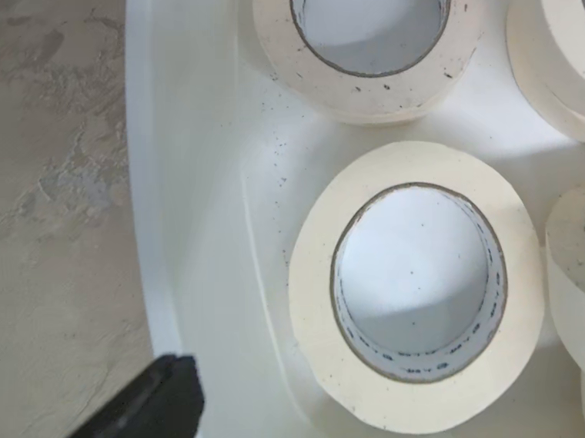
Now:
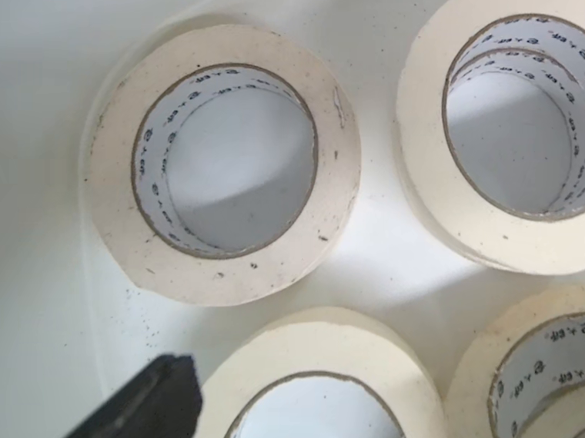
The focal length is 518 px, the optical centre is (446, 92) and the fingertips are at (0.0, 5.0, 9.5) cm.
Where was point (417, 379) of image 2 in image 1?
[518, 208]
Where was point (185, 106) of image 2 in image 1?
out of view
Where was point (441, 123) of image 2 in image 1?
out of view
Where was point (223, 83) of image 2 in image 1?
out of view
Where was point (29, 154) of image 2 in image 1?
out of view
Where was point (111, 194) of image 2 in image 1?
[271, 6]
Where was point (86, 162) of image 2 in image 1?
out of view
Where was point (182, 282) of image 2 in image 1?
[325, 89]
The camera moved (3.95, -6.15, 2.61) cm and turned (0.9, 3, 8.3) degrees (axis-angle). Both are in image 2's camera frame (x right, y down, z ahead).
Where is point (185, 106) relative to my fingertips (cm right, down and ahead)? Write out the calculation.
In image 1: out of view, so can't triangulate
Depth by eye ≈ 25.2 cm
Right of the camera = (x - centre x) * depth / focal length = (185 - 446) * 25.2 / 518 = -12.7 cm
Down from the camera = (y - centre y) * depth / focal length = (106 - 92) * 25.2 / 518 = 0.7 cm
Offset = (right, down, depth) - fingertips = (-12.7, 0.7, 25.2) - (0.0, 5.0, 9.5) = (-12.7, -4.3, 15.7) cm
Between the fingers? no
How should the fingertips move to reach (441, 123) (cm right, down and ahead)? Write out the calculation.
In image 1: out of view, so can't triangulate
Depth by eye ≈ 20.1 cm
Right of the camera = (x - centre x) * depth / focal length = (441 - 446) * 20.1 / 518 = -0.2 cm
Down from the camera = (y - centre y) * depth / focal length = (123 - 92) * 20.1 / 518 = 1.2 cm
Offset = (right, down, depth) - fingertips = (-0.2, 1.2, 20.1) - (0.0, 5.0, 9.5) = (-0.2, -3.8, 10.6) cm
Between the fingers? no
